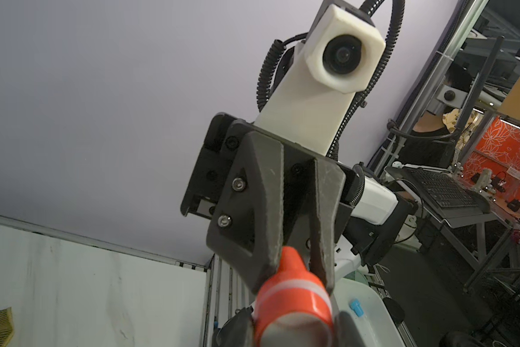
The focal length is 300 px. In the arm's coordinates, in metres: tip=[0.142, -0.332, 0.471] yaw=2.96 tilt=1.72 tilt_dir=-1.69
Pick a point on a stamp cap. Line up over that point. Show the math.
Stamp cap: pixel (294, 312)
Spot straight below the gripper: (297, 329)
Offset right in the image ≈ -0.006 m
Offset up in the image ≈ -0.008 m, after correcting for the viewing angle (in raw pixels, the point is above the landing spot)
Image right, in the arm's axes = (cos(yaw), sin(yaw)) = (cos(2.96), sin(2.96)) = (-0.984, 0.181)
Image up, in the arm's axes = (-sin(yaw), cos(yaw)) = (-0.181, -0.984)
Move = offset right × image right + offset up × image up = -0.006 × (-0.984, 0.181) + (-0.008) × (-0.181, -0.984) = (0.007, 0.007) m
New position = tip + move = (0.142, -0.332) + (0.007, 0.007) = (0.149, -0.325) m
Length of the move = √(0.007² + 0.007²) = 0.010 m
Lined up before moving (within 0.02 m)? 0.010 < 0.02, so yes
